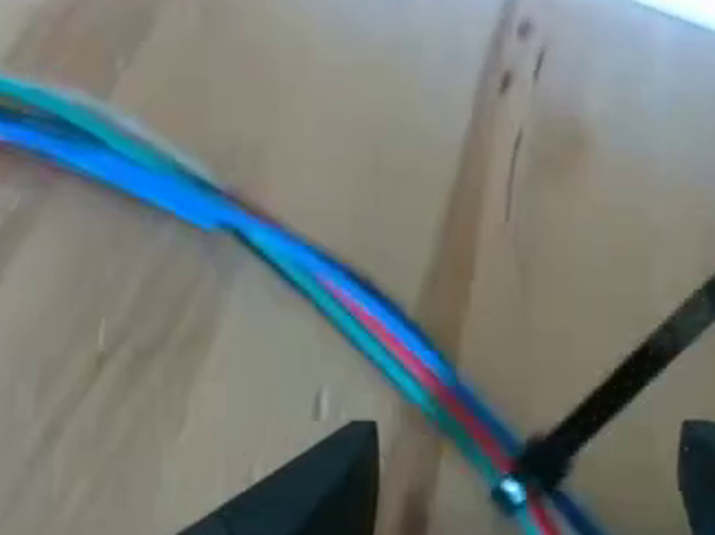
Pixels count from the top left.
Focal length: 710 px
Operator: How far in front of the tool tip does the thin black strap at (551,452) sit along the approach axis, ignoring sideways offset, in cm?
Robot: 1.0
